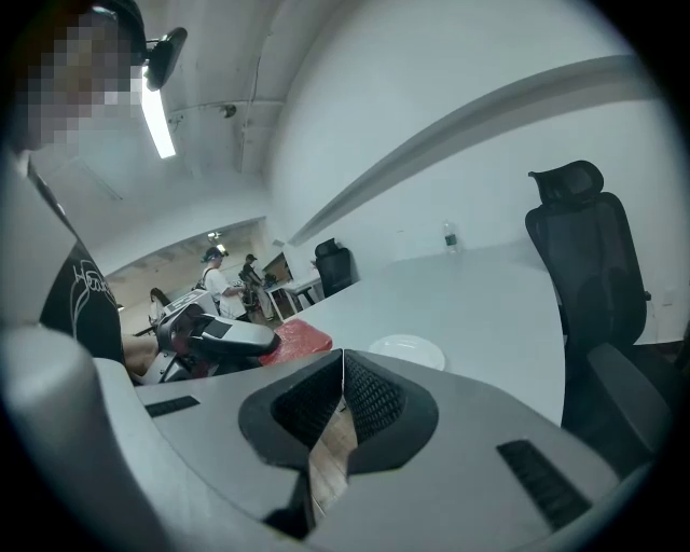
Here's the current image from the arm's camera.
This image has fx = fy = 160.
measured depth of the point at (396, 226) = 123.1 centimeters
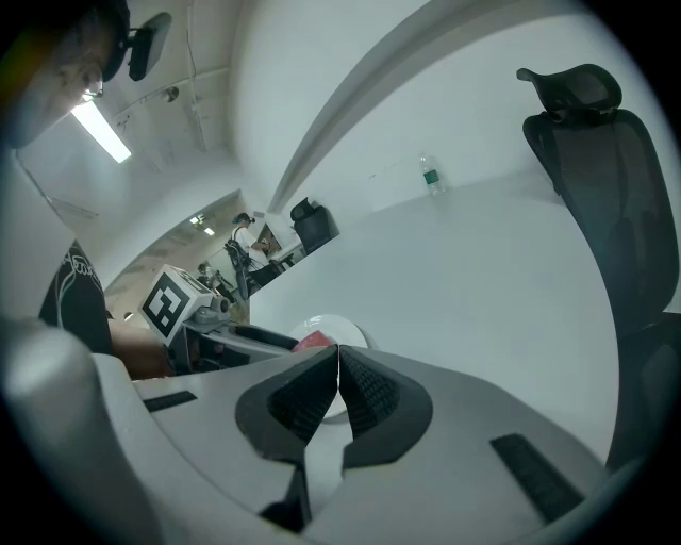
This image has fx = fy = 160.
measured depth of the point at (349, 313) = 26.0 centimeters
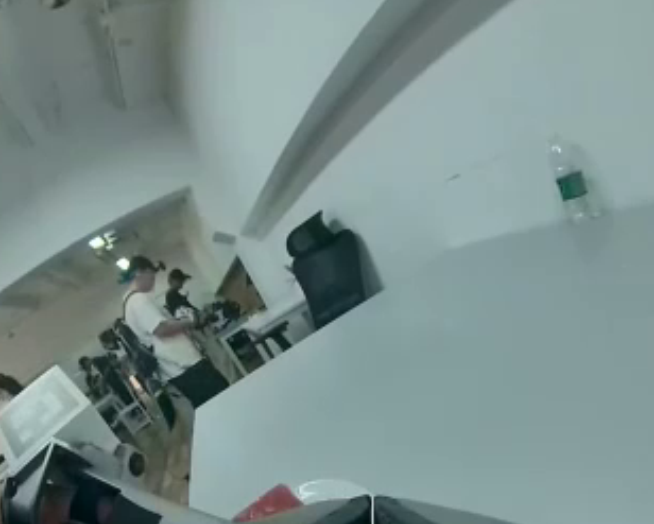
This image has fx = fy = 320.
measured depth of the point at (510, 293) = 45.2 centimeters
